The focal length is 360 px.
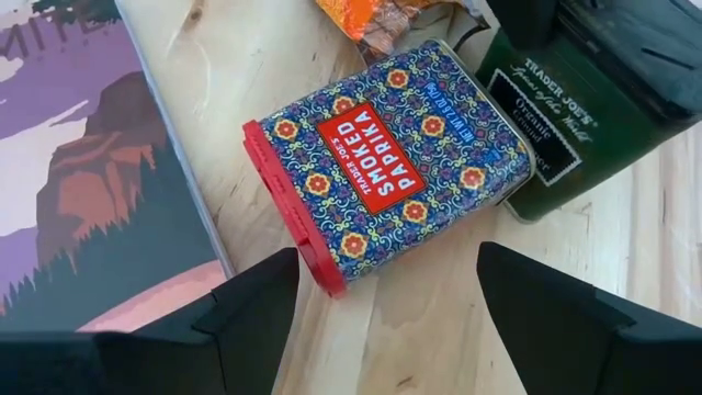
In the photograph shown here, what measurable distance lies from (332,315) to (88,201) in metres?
0.113

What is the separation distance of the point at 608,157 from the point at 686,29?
1.36 inches

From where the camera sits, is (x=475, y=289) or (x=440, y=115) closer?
(x=440, y=115)

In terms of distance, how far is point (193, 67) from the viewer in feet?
0.597

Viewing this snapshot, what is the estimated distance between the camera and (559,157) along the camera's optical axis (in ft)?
0.386

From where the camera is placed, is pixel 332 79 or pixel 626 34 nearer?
pixel 626 34

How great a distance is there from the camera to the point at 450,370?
13.4cm

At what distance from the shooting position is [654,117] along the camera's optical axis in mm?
87

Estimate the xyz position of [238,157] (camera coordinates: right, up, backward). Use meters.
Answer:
(-0.053, 0.020, -0.164)

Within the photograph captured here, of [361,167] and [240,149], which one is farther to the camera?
[240,149]

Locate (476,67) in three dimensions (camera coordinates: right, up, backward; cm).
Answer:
(6.3, 6.9, -18.2)

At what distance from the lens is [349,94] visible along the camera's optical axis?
4.90 inches

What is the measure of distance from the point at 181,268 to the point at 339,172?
75 mm

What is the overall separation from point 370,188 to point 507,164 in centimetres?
4.5

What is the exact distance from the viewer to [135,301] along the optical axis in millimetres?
132

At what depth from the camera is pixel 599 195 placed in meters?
0.159

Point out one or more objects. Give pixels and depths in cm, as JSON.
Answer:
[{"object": "orange packet", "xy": [373, 17], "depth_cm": 16.8}, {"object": "smoked paprika tin", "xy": [383, 165], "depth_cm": 11.5}]

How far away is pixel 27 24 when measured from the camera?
0.180 meters
